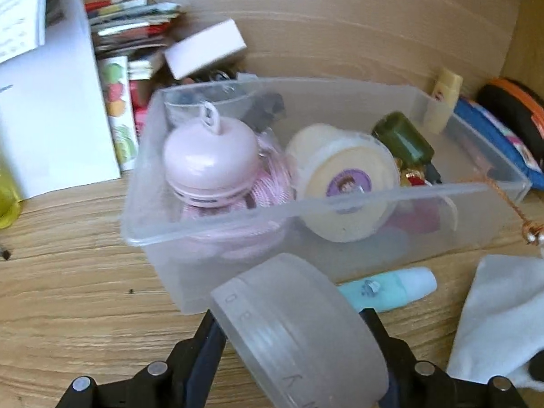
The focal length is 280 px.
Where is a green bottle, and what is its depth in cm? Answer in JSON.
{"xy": [405, 139], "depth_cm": 22.2}
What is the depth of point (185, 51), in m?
0.190
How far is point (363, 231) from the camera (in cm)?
13.0
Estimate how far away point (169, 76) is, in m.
0.205
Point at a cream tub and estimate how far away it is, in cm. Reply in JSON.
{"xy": [346, 179], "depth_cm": 15.7}
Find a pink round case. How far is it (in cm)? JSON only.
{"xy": [211, 161], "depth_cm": 14.3}
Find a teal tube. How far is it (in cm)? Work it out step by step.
Position in the image: (387, 291)
Opposite edges: (383, 272), (393, 309)
Size in pixels = √((393 − 383)² + (309 − 272)²) = 38 px
Actual size ≈ 2.3 cm
Distance = focal length × actual size ÷ size in pixels = 280 × 2.3 ÷ 38 = 16.9 cm
